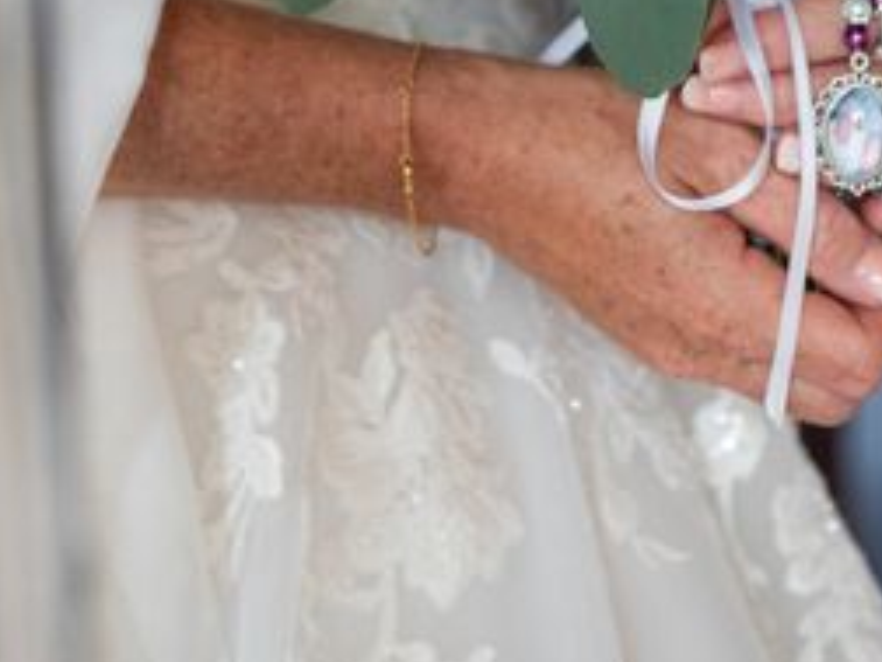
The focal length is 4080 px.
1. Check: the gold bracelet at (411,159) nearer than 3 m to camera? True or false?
True
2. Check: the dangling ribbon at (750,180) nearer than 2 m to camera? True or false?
True
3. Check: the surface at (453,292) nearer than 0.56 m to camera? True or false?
False
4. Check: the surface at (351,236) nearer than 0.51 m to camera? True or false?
False
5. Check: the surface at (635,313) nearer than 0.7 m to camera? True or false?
False
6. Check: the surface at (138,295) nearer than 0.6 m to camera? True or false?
False
